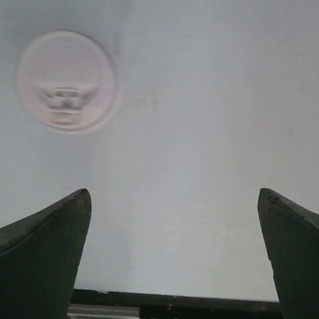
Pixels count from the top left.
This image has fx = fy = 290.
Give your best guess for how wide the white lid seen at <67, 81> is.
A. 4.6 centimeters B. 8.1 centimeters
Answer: B.
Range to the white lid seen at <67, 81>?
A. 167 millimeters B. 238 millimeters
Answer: B.
